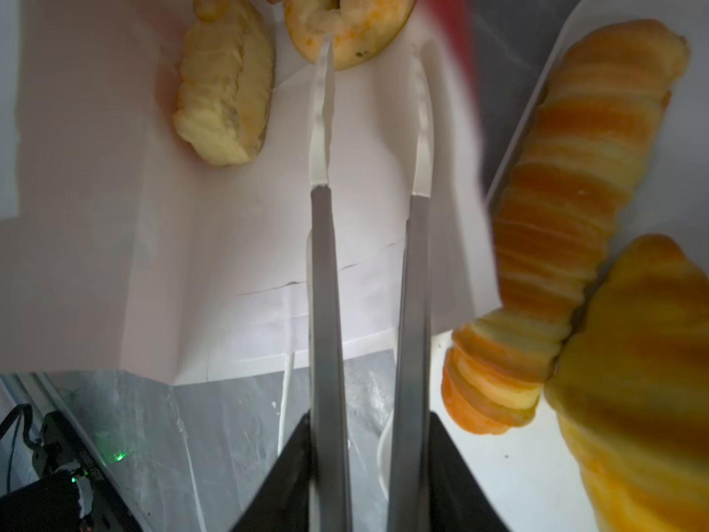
Find how much the pale croissant at x=224, y=92 is above or below the end effector axis, per the wrist camera.

up 9.0 cm

How far the fingers are from the long ridged loaf at x=568, y=207?

approx. 12.4 cm

With respect to the gripper, is the pale croissant at x=224, y=92 located on the left or on the right?

left

How far forward must the end effector still travel before its fingertips come level with the pale croissant at x=224, y=92?

approx. 15.1 cm

